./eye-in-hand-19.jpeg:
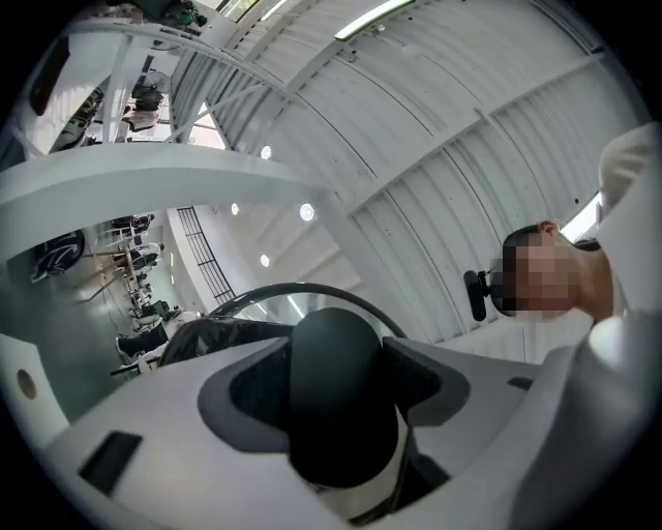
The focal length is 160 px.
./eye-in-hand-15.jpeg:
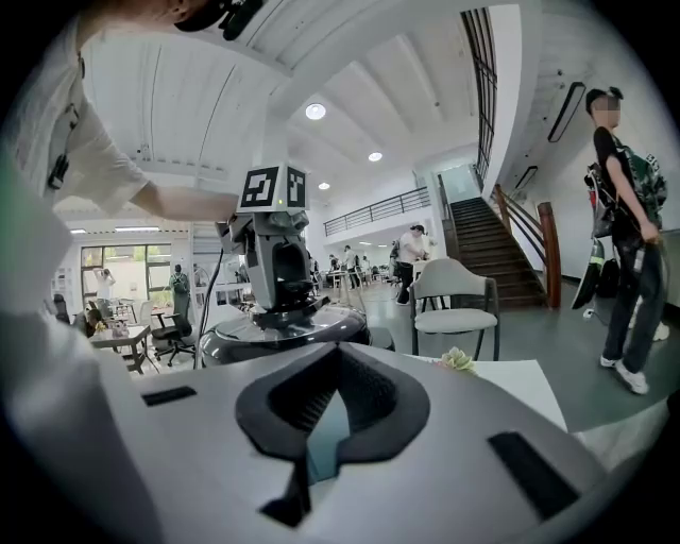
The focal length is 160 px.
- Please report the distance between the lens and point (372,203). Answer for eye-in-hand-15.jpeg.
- 6.62 m
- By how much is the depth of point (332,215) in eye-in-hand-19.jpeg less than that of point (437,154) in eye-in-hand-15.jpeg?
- 3.28 m
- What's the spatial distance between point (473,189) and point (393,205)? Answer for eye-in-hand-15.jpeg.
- 3.09 m
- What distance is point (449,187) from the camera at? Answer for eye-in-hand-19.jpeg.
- 1.21 m
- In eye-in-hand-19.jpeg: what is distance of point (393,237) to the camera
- 1.59 m
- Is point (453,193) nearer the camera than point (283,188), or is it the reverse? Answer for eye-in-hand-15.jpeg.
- Point (283,188)
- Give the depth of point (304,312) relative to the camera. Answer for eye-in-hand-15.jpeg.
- 0.20 m
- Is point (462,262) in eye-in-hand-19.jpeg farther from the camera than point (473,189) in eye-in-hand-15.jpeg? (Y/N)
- N
